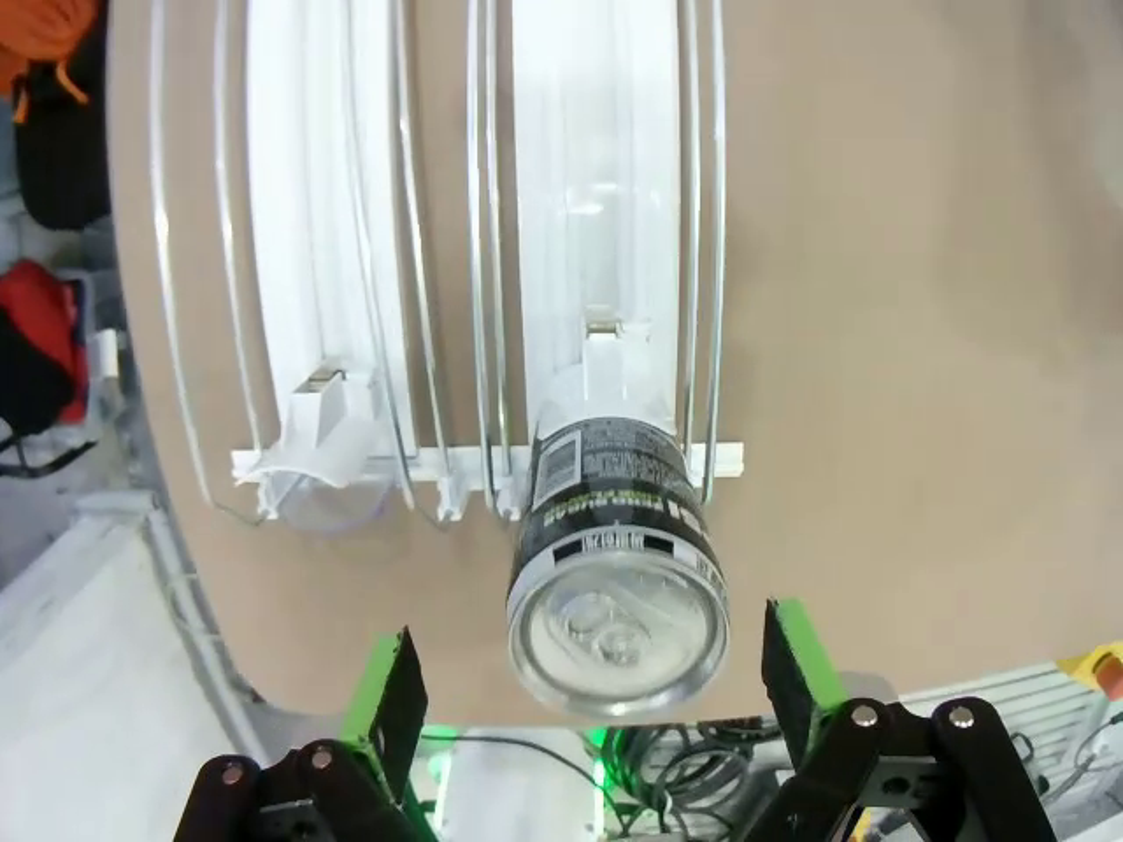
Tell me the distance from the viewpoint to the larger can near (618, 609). It's about 14.4cm away.
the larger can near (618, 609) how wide 4.9cm wide.
